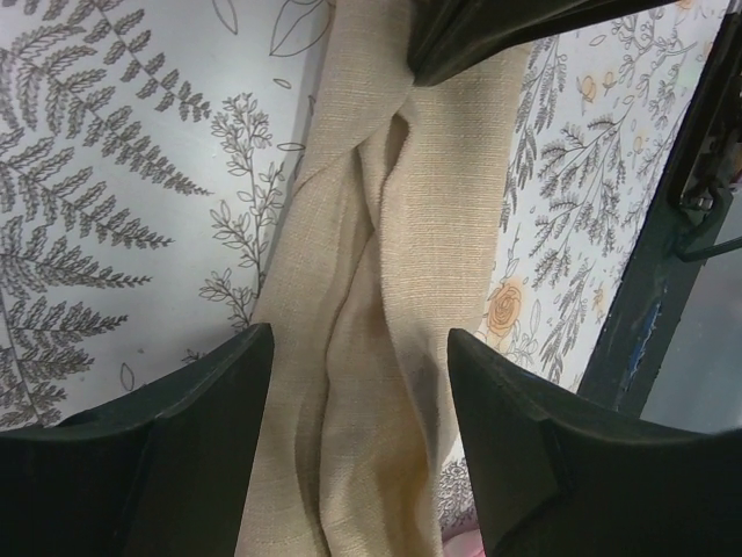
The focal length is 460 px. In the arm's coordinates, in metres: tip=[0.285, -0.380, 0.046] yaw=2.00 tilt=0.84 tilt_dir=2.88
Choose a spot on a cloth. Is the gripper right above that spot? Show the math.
Cloth: pixel (385, 252)
Where the gripper would land: (343, 329)
Gap right in the image ≈ 0.011 m
Gap up in the image ≈ 0.027 m
Image right, in the arm's axes = (cos(yaw), sin(yaw)) = (cos(2.00), sin(2.00)) = (-0.416, 0.909)
Image up, in the arm's axes = (-sin(yaw), cos(yaw)) = (-0.909, -0.416)
Move = gap right · image right + gap up · image up = 0.011 · (-0.416, 0.909) + 0.027 · (-0.909, -0.416) = (-0.029, -0.001) m
Target = tip + move = (0.285, -0.380) + (-0.029, -0.001) = (0.256, -0.381) m
Length of the move = √((-0.029)² + (-0.001)²) = 0.029 m
Lined up (within 0.02 m)? 0.029 ≥ 0.02, so no
